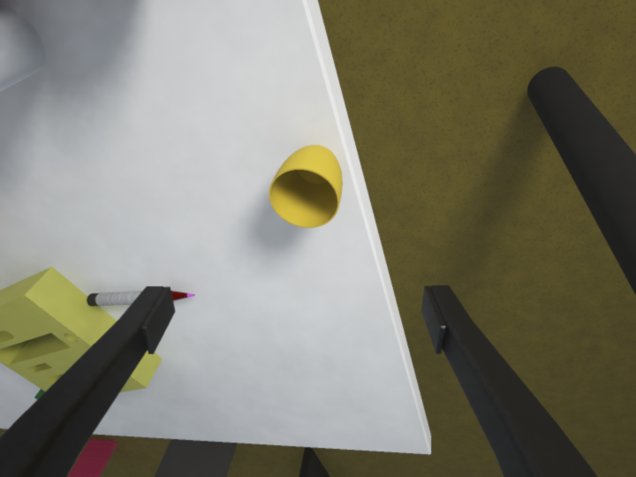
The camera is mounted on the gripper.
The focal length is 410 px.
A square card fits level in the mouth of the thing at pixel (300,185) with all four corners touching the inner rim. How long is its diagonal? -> 44mm
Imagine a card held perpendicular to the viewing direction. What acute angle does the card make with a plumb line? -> 48°
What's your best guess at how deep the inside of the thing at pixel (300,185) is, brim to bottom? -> 43mm
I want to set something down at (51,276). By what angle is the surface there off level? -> 90°
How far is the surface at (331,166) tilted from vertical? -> 5°
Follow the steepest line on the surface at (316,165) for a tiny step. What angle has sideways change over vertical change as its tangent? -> 1°
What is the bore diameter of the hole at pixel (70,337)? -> 15mm
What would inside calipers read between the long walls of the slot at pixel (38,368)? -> 11mm
